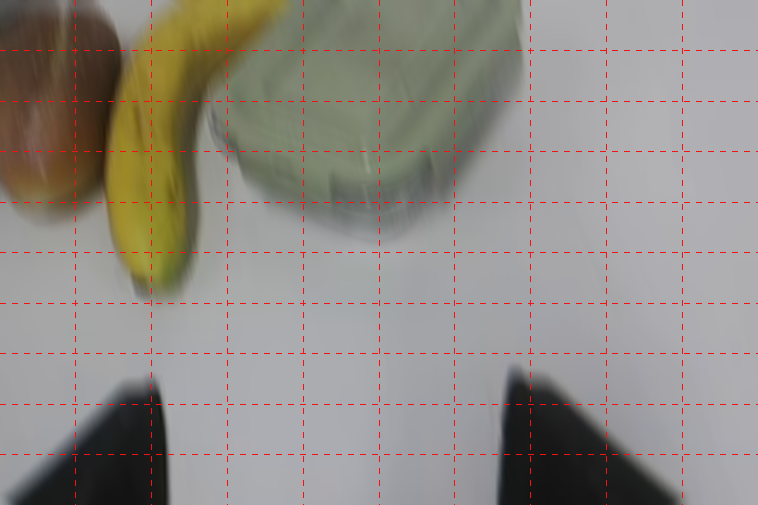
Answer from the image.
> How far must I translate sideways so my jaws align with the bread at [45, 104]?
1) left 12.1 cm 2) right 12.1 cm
1
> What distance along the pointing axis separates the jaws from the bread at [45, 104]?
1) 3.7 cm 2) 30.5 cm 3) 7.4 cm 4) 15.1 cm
2
